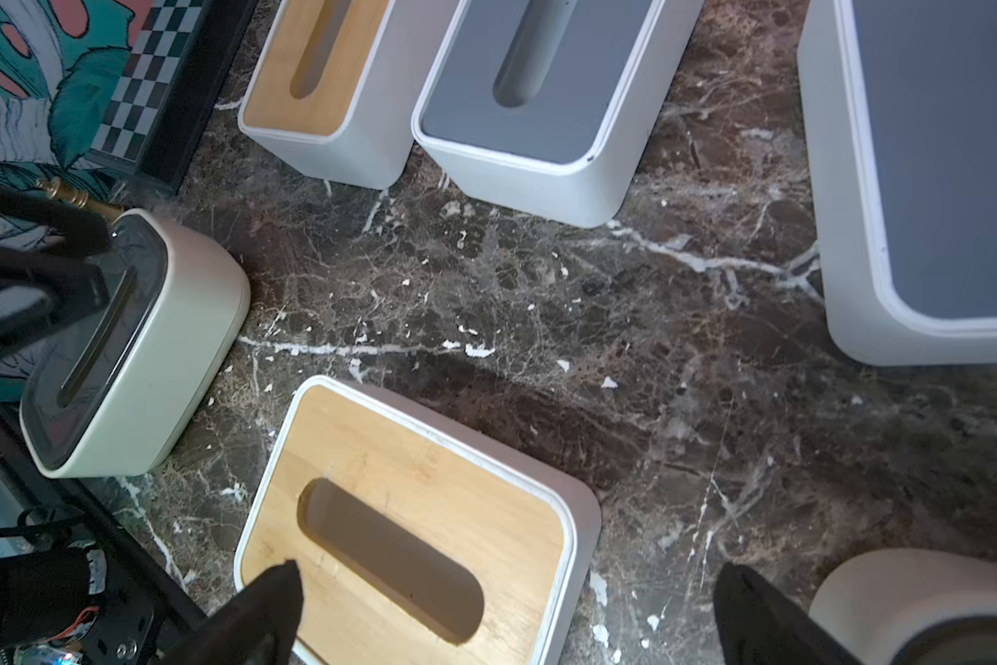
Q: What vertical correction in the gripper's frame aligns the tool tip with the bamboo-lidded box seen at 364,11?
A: 15.0 centimeters up
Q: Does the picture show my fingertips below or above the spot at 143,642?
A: Above
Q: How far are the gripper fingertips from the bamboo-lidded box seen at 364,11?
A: About 35.0 centimeters
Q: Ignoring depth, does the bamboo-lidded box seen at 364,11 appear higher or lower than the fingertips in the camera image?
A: Higher
